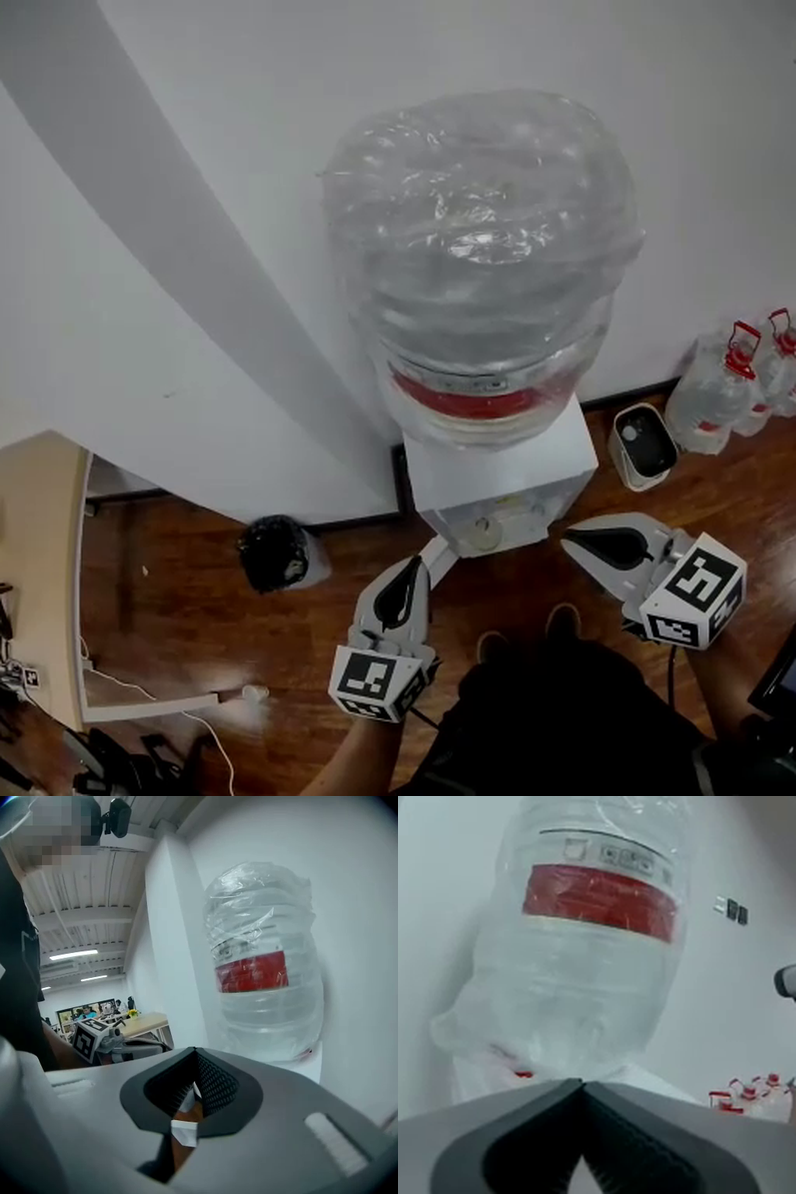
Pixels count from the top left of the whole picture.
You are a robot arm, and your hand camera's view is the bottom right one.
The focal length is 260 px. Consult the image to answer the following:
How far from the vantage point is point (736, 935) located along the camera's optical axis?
118.4 cm

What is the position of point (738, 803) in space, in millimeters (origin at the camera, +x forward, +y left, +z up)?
(1073, -793, 1058)

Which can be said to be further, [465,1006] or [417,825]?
[417,825]

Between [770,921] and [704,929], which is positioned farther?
[770,921]

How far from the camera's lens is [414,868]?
423 millimetres

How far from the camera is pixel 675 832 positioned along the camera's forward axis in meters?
0.269

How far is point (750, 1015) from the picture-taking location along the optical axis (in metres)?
1.369

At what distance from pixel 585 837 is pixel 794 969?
240 mm

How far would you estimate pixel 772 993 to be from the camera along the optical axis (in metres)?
1.533

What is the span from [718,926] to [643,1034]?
96.4cm

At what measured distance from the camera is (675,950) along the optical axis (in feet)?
1.099

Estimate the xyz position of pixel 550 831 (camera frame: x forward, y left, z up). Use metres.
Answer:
(0.246, 0.054, 0.178)

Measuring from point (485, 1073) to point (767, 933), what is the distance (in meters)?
1.694

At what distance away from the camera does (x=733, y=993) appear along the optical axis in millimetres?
1228

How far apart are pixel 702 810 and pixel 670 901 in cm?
101.5

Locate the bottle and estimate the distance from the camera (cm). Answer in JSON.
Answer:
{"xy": [586, 923], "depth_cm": 25.0}

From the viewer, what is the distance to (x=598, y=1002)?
0.871ft

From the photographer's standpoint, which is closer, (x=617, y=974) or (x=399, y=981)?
(x=617, y=974)
